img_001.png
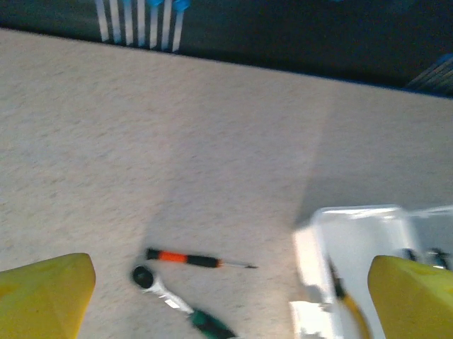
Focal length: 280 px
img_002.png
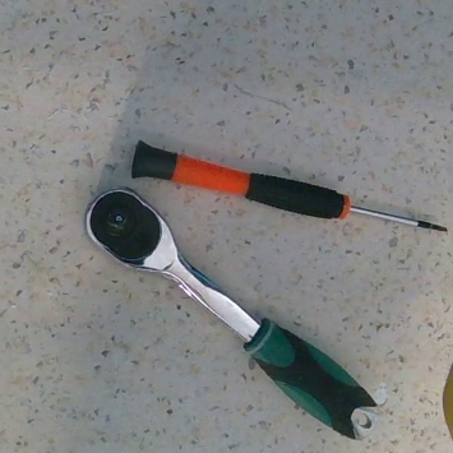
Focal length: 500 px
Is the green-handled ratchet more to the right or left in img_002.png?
left
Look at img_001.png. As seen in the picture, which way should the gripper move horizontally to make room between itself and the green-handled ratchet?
right
